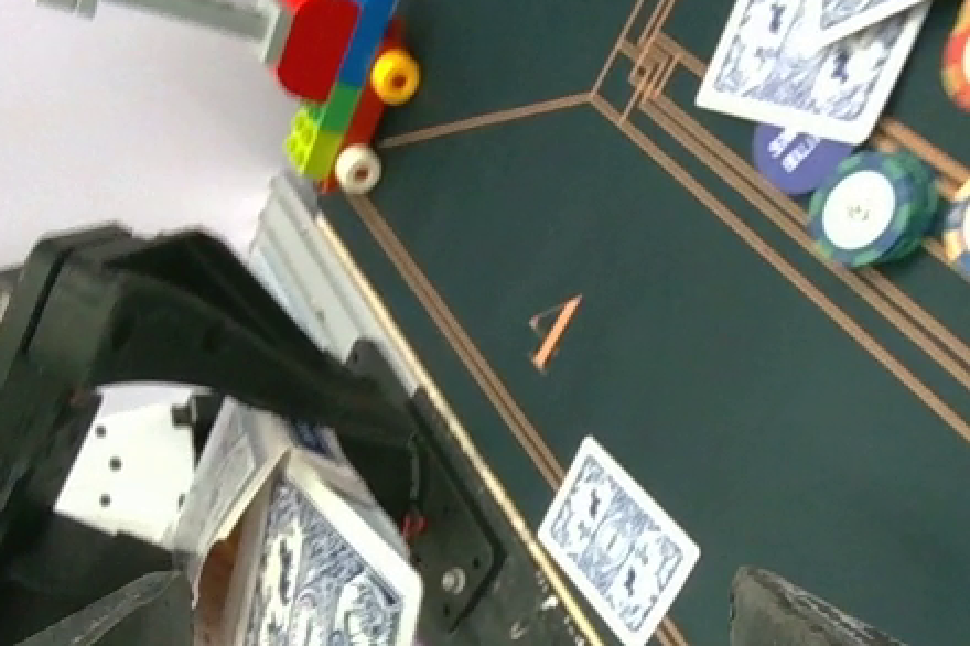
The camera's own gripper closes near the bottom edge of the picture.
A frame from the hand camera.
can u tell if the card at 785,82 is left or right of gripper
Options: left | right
right
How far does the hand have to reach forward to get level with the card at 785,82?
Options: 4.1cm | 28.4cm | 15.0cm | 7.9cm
28.4cm
